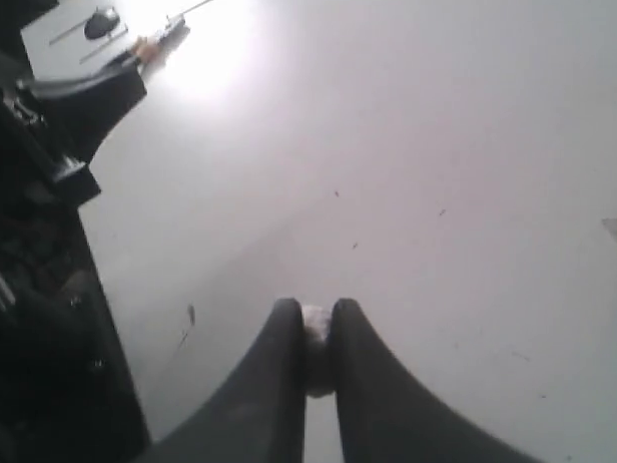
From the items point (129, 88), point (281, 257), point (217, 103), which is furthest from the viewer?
point (217, 103)

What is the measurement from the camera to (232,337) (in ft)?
1.317

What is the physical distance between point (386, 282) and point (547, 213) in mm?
128

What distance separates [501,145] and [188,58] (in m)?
0.410

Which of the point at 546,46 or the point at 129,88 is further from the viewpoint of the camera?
the point at 546,46

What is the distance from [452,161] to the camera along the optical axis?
0.410 meters

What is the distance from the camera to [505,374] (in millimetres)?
332

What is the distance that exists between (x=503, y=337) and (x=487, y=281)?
0.132ft

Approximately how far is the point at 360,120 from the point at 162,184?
217mm

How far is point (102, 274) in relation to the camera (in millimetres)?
469

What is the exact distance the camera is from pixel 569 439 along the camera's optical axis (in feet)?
0.998

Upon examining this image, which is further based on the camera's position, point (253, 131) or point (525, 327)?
point (253, 131)

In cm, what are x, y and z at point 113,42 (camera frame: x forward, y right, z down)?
(66.8, -26.6, -25.8)

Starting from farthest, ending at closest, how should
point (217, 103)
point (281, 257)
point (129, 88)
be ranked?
point (217, 103)
point (281, 257)
point (129, 88)

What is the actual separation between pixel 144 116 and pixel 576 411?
1.694ft

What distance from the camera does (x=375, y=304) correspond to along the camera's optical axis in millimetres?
380

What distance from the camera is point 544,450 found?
0.305 metres

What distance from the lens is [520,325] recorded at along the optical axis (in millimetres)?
345

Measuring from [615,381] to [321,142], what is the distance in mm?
300

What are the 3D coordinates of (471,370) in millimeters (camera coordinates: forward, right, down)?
(339, 109, 93)

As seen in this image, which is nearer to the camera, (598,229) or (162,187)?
(598,229)

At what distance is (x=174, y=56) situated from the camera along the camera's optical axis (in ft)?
2.085

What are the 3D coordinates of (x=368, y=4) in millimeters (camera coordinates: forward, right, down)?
(555, 68, -259)
